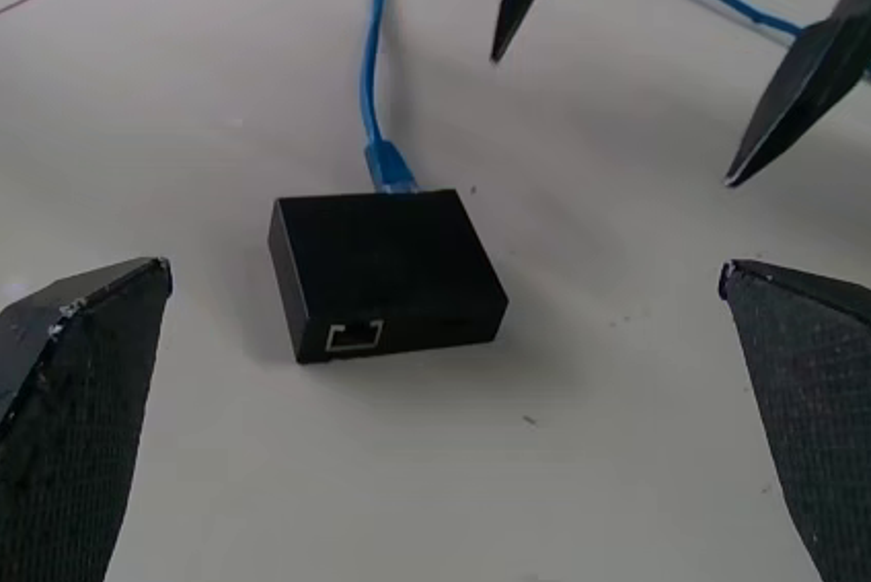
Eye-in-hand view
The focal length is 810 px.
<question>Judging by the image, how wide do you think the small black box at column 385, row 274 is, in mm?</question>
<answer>roughly 52 millimetres</answer>
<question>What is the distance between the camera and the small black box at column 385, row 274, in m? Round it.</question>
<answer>It's about 0.19 metres away.</answer>
